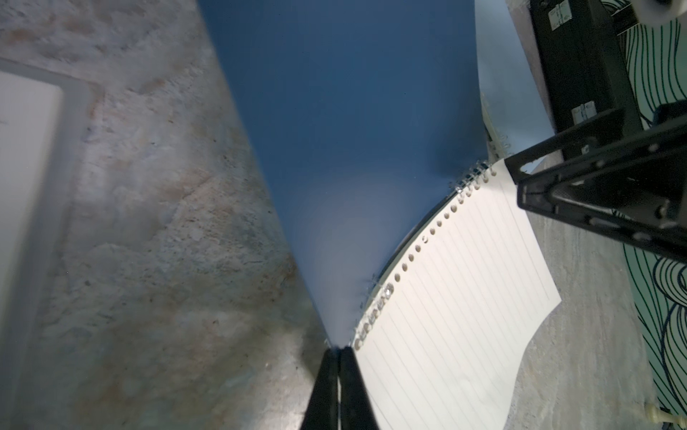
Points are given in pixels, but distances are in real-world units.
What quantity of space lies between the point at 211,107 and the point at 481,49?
29.3cm

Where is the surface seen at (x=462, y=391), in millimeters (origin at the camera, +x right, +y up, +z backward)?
(84, -110, -163)

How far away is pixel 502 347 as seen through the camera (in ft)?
0.642

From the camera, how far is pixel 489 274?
19.4cm

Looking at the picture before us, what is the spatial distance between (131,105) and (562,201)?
0.209m

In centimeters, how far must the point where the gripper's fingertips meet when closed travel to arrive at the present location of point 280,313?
3.6

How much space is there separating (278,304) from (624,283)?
581mm

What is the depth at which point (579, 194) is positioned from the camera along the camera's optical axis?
124 mm

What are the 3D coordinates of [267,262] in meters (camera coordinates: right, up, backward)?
(-0.035, -0.020, -0.118)

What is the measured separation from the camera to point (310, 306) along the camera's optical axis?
124 mm

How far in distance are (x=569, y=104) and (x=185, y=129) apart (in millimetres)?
501

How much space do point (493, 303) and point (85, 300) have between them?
0.797ft

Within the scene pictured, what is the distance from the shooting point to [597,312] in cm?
32.0

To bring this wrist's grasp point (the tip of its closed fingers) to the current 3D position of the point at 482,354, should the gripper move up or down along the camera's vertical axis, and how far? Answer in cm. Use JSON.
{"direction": "down", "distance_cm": 4.5}

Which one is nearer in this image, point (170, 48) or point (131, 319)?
point (131, 319)

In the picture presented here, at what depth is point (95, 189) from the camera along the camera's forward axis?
0.091 m

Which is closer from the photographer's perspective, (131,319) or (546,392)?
(131,319)

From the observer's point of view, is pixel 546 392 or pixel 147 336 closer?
pixel 147 336

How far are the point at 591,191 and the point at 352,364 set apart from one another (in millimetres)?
144

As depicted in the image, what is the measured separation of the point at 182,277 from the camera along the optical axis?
100 millimetres

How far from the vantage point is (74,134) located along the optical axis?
90mm

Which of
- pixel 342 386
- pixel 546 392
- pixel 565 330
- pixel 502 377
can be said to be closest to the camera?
pixel 342 386

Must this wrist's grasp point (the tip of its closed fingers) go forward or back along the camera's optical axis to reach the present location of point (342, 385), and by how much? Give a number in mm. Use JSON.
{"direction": "back", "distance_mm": 22}

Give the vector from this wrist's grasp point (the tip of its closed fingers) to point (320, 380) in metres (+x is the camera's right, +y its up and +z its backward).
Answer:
(-0.006, 0.003, 0.020)

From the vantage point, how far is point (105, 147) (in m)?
0.095

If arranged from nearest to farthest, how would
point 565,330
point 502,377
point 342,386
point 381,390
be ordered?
point 342,386 → point 381,390 → point 502,377 → point 565,330

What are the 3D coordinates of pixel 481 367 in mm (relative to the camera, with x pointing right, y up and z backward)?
(105, -103, -177)
